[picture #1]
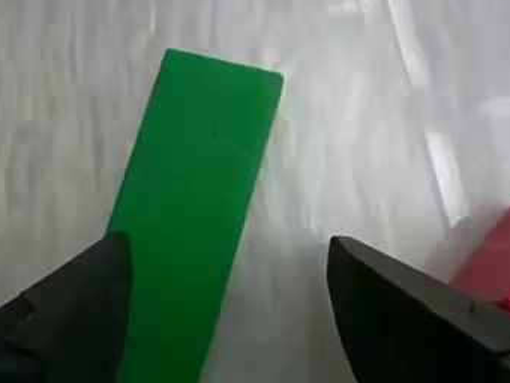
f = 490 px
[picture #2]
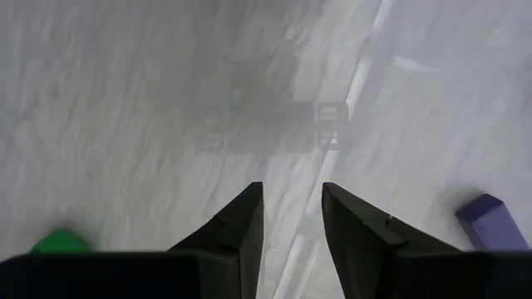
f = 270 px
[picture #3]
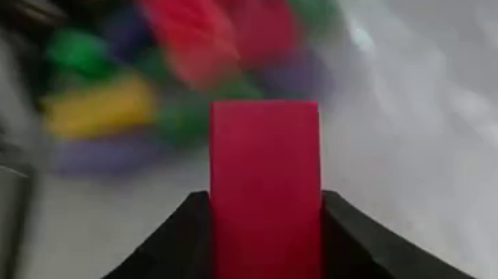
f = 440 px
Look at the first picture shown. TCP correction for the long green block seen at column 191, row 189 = 0.9 cm to the left, 1.3 cm up
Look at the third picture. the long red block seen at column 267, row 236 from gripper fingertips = 1.5 cm
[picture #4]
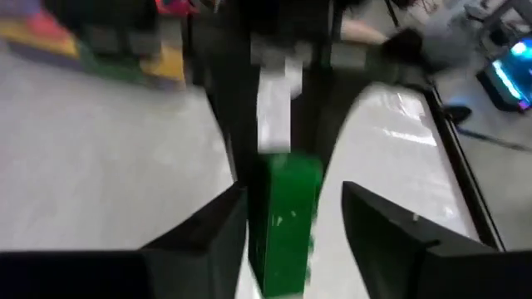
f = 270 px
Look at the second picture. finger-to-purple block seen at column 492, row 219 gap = 14.9 cm
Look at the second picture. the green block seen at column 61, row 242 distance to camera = 17.3 cm
